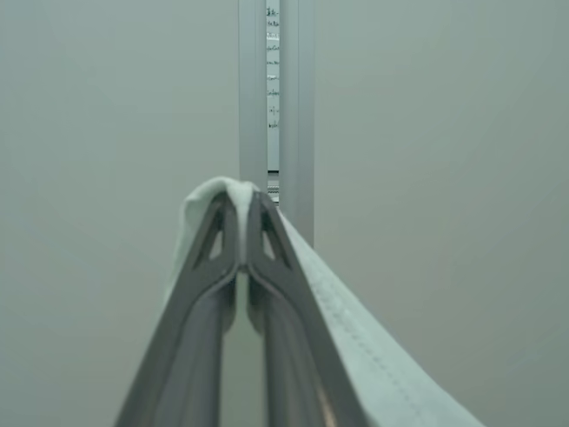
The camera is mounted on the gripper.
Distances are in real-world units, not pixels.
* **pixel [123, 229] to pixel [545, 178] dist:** 20.4 in
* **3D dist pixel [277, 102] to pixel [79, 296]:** 11.1 in
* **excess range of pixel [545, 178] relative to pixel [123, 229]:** 6.6 in
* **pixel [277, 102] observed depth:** 17.4 in
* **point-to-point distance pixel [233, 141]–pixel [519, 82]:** 14.7 in
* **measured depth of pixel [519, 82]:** 21.5 in
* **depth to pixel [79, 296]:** 15.5 in
